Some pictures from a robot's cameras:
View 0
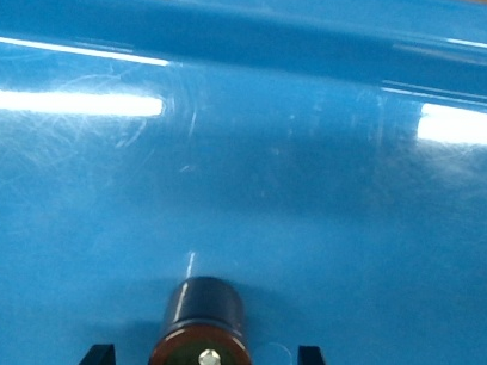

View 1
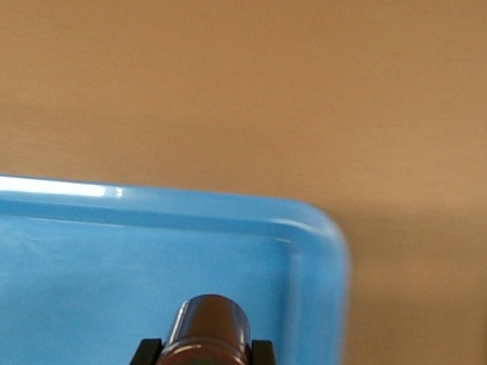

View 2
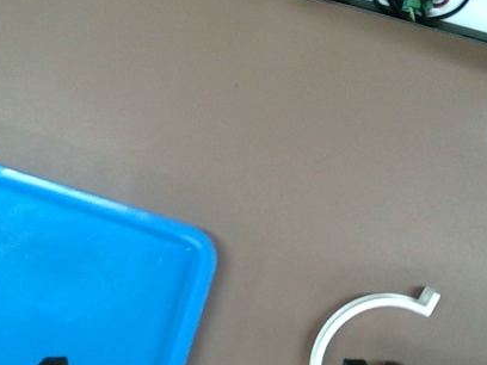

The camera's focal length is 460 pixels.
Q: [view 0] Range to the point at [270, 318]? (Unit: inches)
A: Roughly 7.0 inches
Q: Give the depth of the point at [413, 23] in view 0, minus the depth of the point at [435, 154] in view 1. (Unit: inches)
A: -6.8 inches
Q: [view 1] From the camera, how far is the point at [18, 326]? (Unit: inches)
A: Roughly 10.8 inches
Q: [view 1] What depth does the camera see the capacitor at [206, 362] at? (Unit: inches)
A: Roughly 5.1 inches
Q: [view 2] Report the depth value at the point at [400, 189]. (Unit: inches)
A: Roughly 19.9 inches
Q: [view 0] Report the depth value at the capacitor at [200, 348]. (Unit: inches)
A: Roughly 5.0 inches
